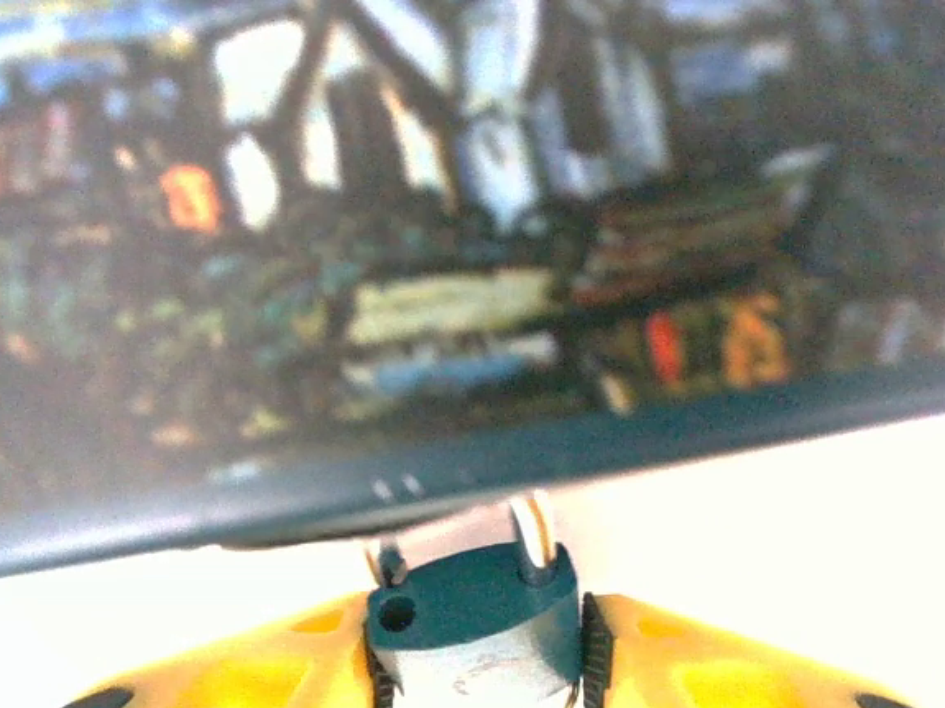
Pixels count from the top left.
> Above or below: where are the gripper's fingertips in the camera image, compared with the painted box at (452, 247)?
The gripper's fingertips appear below the painted box at (452, 247) in the camera image.
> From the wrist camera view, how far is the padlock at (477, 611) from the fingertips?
Estimated at 0.9 in.
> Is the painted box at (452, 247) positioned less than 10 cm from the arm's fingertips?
Yes
